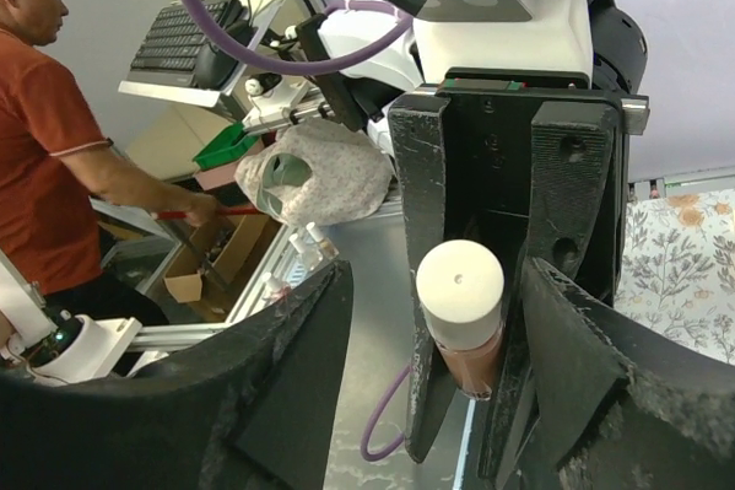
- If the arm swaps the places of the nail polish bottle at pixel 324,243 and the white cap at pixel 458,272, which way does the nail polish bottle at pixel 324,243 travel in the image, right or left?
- right
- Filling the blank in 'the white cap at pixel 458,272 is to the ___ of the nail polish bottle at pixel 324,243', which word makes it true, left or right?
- right
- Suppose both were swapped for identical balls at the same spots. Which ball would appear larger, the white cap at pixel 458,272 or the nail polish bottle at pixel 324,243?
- the white cap
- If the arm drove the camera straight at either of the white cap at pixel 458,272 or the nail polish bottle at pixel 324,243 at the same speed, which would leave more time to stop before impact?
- the nail polish bottle
